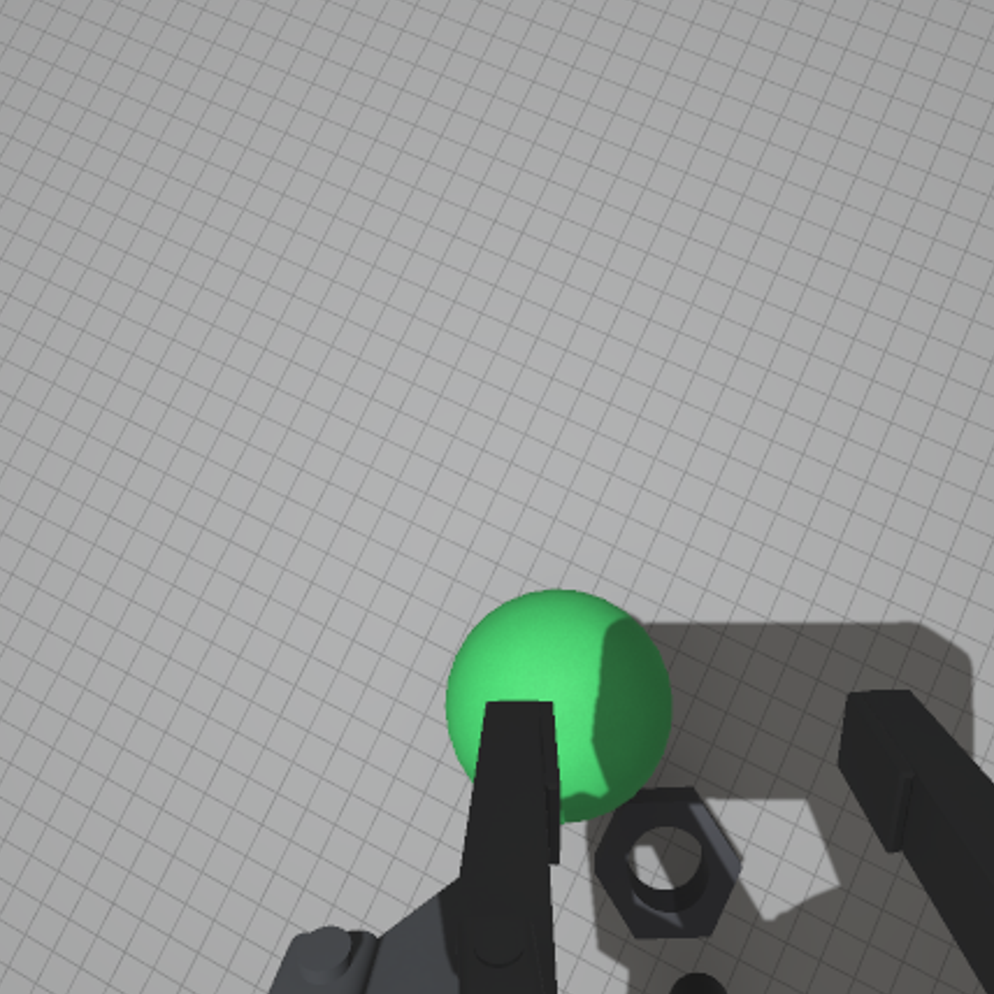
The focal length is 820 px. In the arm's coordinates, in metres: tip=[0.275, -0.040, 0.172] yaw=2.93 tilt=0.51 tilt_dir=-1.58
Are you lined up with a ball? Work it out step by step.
Ball: at (584, 686)
Spot straight below the gripper: (653, 668)
Gap right in the image ≈ -0.019 m
Gap up in the image ≈ -0.003 m
Image right, in the arm's axes = (cos(yaw), sin(yaw)) = (cos(2.93), sin(2.93)) = (-0.978, 0.210)
Image up, in the arm's axes = (-sin(yaw), cos(yaw)) = (-0.210, -0.978)
Move = gap right × image right + gap up × image up = -0.019 × (-0.978, 0.210) + (-0.003) × (-0.210, -0.978) = (0.019, -0.001) m
Goal = tip + move = (0.275, -0.040) + (0.019, -0.001) = (0.294, -0.041) m
Distance to move = √(0.019² + (-0.001)²) = 0.019 m
Lined up (within 0.02 m)? 0.019 < 0.02, so yes
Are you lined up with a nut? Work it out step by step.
Nut: at (686, 899)
Spot straight below the gripper: (653, 668)
Gap right in the image ≈ 0.009 m
Gap up in the image ≈ -0.072 m
Image right, in the arm's axes = (cos(yaw), sin(yaw)) = (cos(2.93), sin(2.93)) = (-0.978, 0.210)
Image up, in the arm's axes = (-sin(yaw), cos(yaw)) = (-0.210, -0.978)
Move = gap right × image right + gap up × image up = 0.009 × (-0.978, 0.210) + (-0.072) × (-0.210, -0.978) = (0.006, 0.072) m
Goal = tip + move = (0.275, -0.040) + (0.006, 0.072) = (0.281, 0.032) m
Distance to move = √(0.006² + 0.072²) = 0.072 m
Lined up (within 0.02 m)? 0.072 ≥ 0.02, so no
